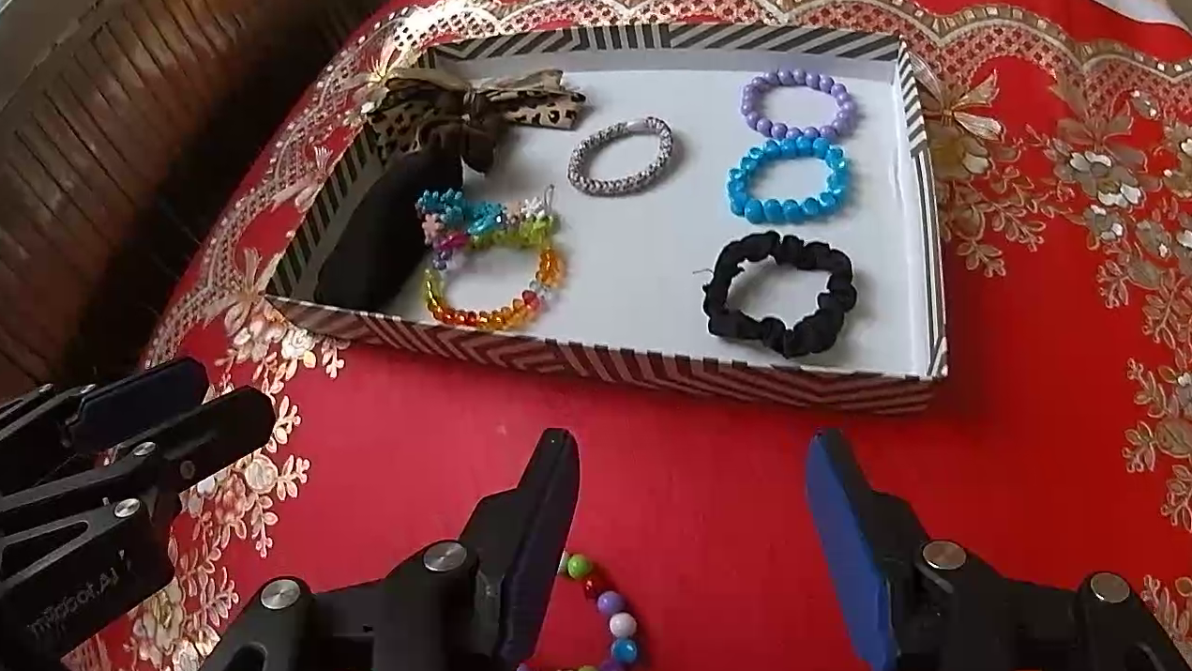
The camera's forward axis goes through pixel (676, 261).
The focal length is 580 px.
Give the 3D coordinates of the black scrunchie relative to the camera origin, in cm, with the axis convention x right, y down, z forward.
5.3, 1.4, 22.7
